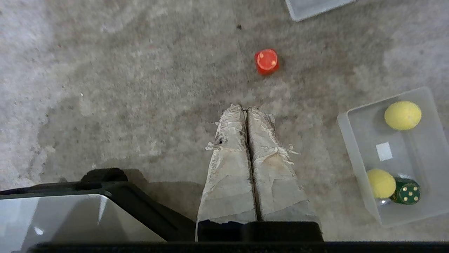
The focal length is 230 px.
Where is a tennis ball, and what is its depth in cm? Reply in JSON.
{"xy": [402, 112], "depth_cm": 48.6}
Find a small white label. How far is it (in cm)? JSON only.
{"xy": [384, 150], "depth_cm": 54.2}
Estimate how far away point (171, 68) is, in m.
0.586
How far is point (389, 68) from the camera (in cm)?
54.1
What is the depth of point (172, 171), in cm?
58.9
